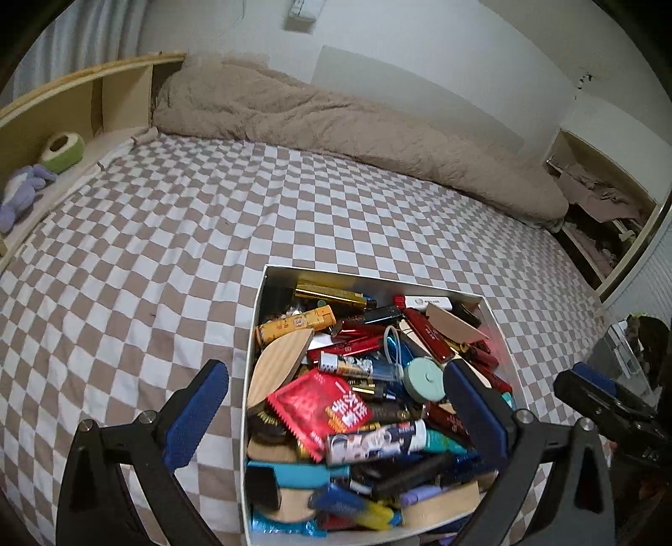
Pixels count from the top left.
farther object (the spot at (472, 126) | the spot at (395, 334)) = the spot at (472, 126)
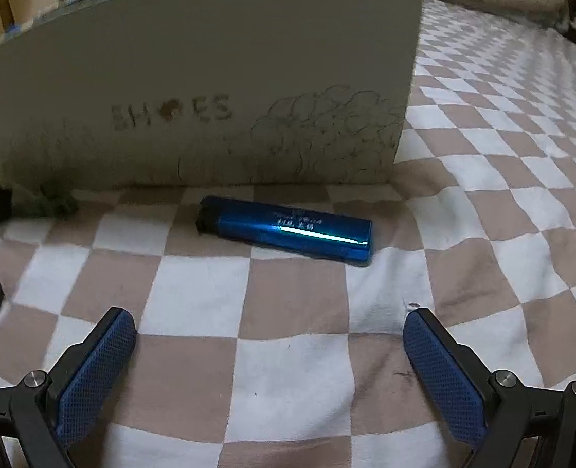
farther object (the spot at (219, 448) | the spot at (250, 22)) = the spot at (250, 22)
